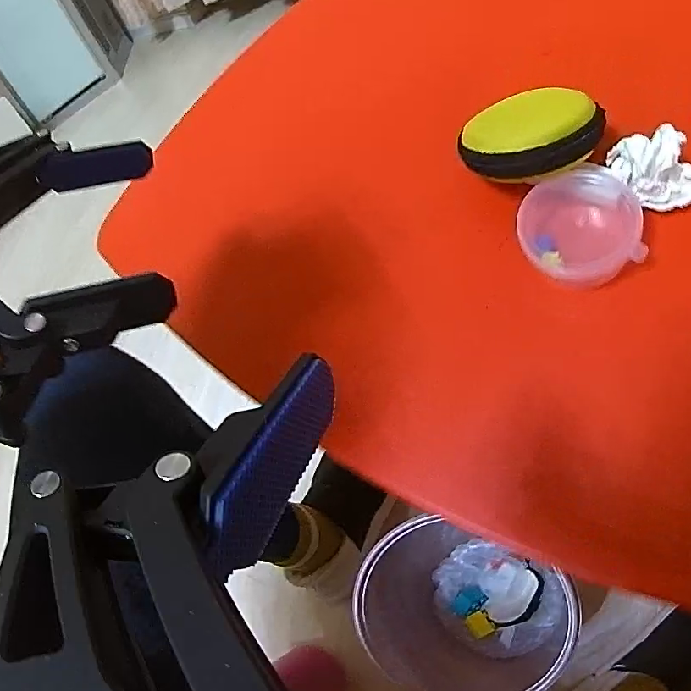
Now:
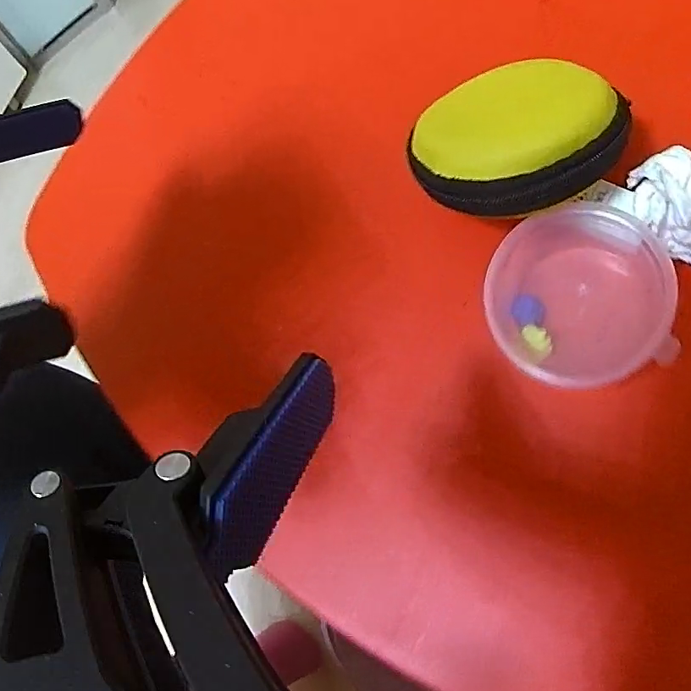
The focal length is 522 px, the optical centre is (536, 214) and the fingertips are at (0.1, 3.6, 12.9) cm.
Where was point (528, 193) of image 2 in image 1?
[540, 160]
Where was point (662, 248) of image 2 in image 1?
[631, 191]
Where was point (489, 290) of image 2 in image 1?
[520, 228]
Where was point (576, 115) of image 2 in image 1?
[568, 113]
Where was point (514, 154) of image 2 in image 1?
[528, 137]
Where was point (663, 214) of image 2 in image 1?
[630, 172]
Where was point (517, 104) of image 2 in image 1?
[530, 112]
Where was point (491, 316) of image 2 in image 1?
[520, 241]
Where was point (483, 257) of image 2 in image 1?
[509, 218]
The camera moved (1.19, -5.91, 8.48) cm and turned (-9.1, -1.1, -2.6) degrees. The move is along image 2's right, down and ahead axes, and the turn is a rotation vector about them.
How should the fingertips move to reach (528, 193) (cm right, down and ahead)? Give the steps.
Same point in image 1: (540, 160)
Lens distortion: small
Corrected for the turn = (540, 160) rotated by (9.1, 1.1, 2.6) degrees = (555, 75)
Disparity in y = 75 - 193 = -118 px
Pixels from centre = 75 - 214 = -139 px
Depth = (focal length * move down - pixels from centre * move ahead) / disparity = (522 * (-5.91) - (-139) * 8.48) / (-118) = (-3085.02 - (-1178.72)) / (-118) = -1906.3 / (-118) = 16.2 cm
Right of the camera = (x - centre x) * depth / focal length = (528 - 536) * 16.2 / 522 = -0.2 cm
Down from the camera = (y - centre y) * depth / focal length = (193 - 214) * 16.2 / 522 = -0.7 cm
Offset = (right, down, depth) - fingertips = (-0.2, -0.7, 16.2) - (0.1, 3.6, 12.9) = (-0.3, -4.3, 3.3) cm
Between the fingers? no
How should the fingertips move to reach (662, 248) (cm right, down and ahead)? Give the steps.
Same point in image 1: (631, 191)
Lens distortion: small
Corrected for the turn = (631, 191) rotated by (9.1, 1.1, 2.6) degrees = (646, 111)
Disparity in y = 111 - 248 = -137 px
Pixels from centre = 111 - 214 = -103 px
Depth = (focal length * move down - pixels from centre * move ahead) / disparity = (522 * (-5.91) - (-103) * 8.48) / (-137) = (-3085.02 - (-873.44)) / (-137) = -2211.58 / (-137) = 16.1 cm
Right of the camera = (x - centre x) * depth / focal length = (662 - 536) * 16.1 / 522 = 3.9 cm
Down from the camera = (y - centre y) * depth / focal length = (248 - 214) * 16.1 / 522 = 1.0 cm
Offset = (right, down, depth) - fingertips = (3.9, 1.0, 16.1) - (0.1, 3.6, 12.9) = (3.8, -2.6, 3.2) cm
Between the fingers? no
